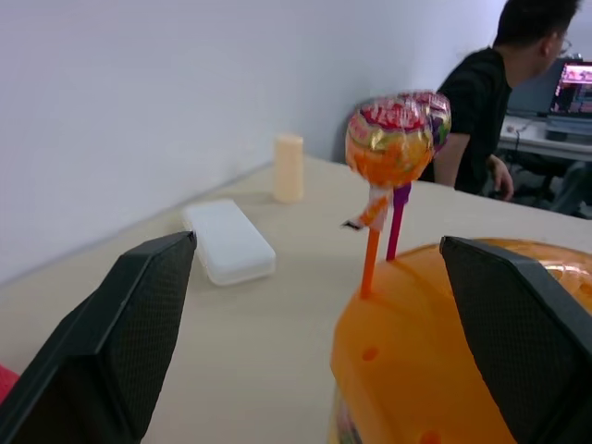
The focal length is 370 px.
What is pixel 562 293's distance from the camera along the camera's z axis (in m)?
0.067

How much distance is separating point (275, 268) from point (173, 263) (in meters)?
0.403

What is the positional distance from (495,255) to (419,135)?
0.054 m

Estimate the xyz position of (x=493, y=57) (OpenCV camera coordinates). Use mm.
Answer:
(518, -439, 947)

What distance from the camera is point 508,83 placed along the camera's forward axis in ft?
3.284

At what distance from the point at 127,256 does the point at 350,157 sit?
7.9 cm

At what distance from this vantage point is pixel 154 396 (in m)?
0.073

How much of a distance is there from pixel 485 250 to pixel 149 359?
3.00 inches

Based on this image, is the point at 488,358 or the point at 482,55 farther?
the point at 482,55

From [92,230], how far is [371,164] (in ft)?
1.572

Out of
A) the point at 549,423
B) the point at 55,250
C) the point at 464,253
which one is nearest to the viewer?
the point at 549,423

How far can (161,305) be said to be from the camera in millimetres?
76

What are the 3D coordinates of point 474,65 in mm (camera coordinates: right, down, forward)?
(470, -419, 949)

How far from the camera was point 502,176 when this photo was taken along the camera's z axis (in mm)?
1137

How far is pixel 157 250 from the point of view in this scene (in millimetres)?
80

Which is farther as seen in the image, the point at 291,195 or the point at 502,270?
the point at 291,195

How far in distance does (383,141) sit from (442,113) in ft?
0.128

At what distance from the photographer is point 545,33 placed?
0.914 m

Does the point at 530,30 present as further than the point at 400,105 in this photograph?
Yes

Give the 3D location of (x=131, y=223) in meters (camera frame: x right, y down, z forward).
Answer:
(-0.243, -0.001, 0.536)

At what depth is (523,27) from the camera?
3.031ft

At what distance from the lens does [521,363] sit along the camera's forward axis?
0.226 feet

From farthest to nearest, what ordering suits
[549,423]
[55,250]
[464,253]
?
[55,250] → [464,253] → [549,423]
